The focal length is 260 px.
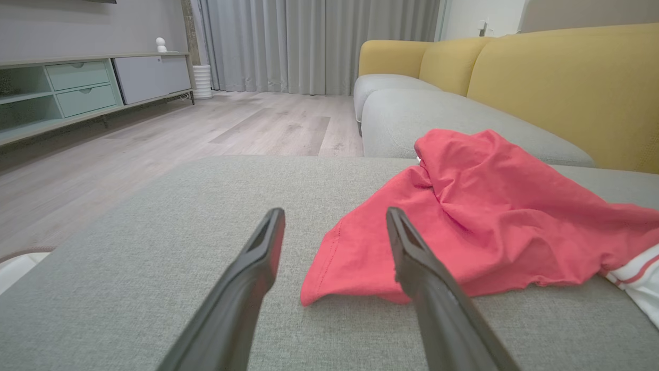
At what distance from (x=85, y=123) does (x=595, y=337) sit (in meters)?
2.81

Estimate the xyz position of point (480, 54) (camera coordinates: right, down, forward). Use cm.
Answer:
(86.8, -75.7, 149.1)

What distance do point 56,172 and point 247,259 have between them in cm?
180.0

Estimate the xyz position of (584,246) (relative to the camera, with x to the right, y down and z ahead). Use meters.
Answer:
(0.242, 0.058, 0.233)

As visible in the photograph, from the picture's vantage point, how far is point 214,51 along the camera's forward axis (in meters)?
3.56

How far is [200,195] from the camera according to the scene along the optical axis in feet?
1.13

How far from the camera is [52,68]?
1383 mm

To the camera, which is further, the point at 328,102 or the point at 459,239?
the point at 328,102

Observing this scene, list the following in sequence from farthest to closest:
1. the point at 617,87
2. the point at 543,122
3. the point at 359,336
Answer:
the point at 543,122 > the point at 617,87 > the point at 359,336

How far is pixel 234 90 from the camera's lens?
377.2 centimetres

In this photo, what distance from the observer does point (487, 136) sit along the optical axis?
34.6cm

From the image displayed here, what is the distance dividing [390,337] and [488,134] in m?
0.30

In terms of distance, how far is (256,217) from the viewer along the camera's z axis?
29.3cm

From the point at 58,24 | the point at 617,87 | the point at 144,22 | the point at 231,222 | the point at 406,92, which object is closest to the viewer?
the point at 231,222

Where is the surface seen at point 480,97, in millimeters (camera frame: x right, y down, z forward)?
(829, -485, 1426)

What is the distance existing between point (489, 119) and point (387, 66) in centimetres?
205.2

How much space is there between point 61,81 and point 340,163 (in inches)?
75.41

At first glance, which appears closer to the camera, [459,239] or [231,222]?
[459,239]

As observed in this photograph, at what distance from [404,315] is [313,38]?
3.78 metres

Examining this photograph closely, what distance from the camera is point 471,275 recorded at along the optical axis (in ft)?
0.63

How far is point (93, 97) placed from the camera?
1.66 m

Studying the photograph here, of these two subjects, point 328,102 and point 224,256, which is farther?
point 328,102

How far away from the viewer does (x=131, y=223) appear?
0.972 feet
